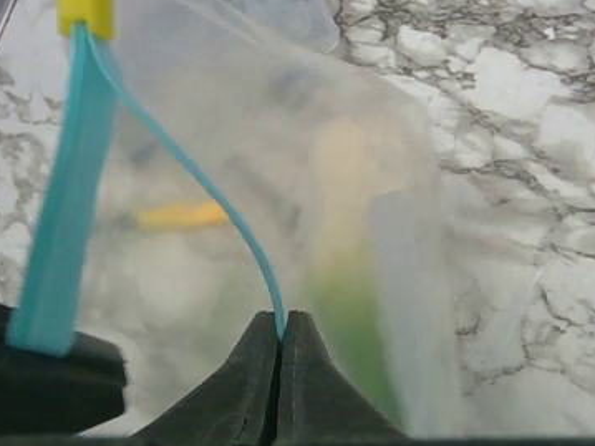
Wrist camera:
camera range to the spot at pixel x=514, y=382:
386 mm.
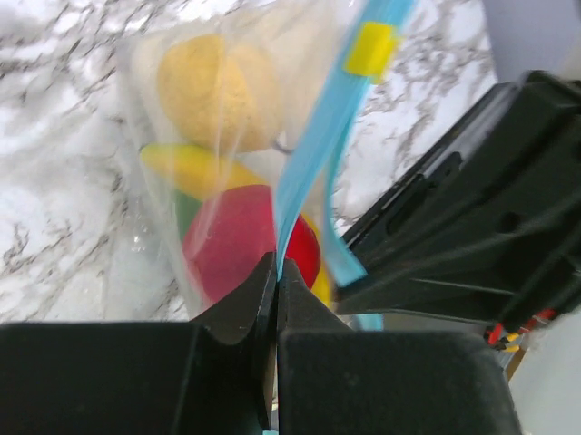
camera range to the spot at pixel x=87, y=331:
33 mm.
